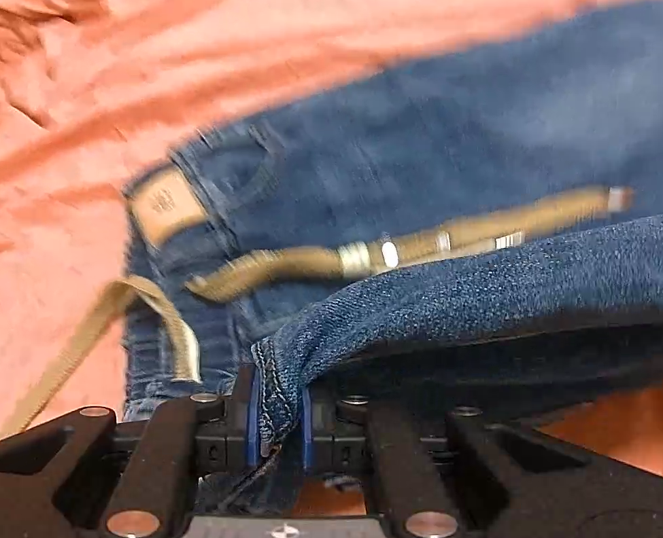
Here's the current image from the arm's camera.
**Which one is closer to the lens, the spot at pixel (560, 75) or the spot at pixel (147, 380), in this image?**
The spot at pixel (147, 380)

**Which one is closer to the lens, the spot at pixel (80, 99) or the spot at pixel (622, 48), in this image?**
The spot at pixel (622, 48)

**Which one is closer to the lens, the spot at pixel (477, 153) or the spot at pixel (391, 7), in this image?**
The spot at pixel (477, 153)

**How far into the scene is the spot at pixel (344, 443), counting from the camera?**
Approximately 9.8cm

